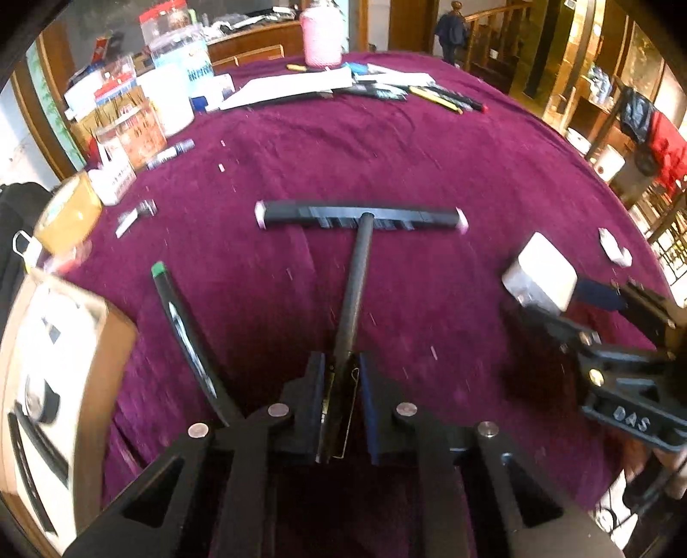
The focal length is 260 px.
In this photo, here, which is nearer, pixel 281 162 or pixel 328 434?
pixel 328 434

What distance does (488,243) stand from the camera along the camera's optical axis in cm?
17.7

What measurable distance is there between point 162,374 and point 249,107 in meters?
0.360

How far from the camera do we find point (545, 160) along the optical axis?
0.823 ft

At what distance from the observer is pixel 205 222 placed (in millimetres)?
190

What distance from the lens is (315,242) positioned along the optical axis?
17.7cm

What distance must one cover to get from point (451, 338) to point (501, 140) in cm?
29.7

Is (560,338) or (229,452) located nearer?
(229,452)

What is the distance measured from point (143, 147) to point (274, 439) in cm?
35.2

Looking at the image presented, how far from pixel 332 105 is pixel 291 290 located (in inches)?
10.94

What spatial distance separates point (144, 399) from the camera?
0.121m

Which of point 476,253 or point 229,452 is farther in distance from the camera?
point 476,253

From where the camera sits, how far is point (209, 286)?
162 mm

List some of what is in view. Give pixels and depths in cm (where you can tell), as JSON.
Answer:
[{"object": "table", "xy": [429, 150], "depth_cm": 23.6}, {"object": "open cardboard box", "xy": [64, 365]}, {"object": "black pen", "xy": [354, 283], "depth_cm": 14.9}]

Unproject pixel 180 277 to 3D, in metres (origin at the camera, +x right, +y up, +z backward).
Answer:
(-0.118, 0.009, -0.166)

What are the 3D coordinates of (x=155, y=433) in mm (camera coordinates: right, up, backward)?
(-113, -87, -111)

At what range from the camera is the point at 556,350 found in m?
0.135

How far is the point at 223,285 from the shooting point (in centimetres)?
16.2
